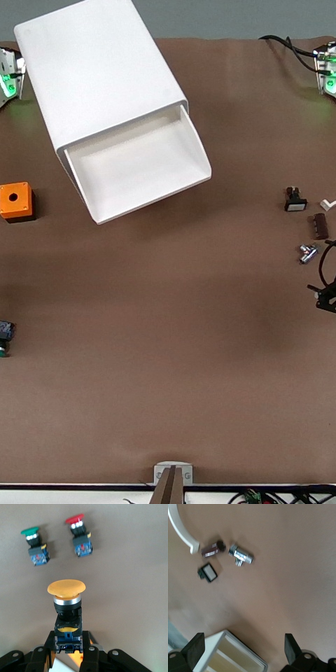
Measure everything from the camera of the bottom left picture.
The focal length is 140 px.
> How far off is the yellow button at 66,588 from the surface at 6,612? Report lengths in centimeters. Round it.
39 cm
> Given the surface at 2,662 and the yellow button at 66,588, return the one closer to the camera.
The surface at 2,662
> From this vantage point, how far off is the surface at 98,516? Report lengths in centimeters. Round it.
28 cm
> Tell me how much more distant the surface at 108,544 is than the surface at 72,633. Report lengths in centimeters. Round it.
16 cm
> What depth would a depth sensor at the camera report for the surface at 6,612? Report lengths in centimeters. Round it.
43 cm
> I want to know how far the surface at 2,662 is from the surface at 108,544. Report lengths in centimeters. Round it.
28 cm
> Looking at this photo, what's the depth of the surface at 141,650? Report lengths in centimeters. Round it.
47 cm
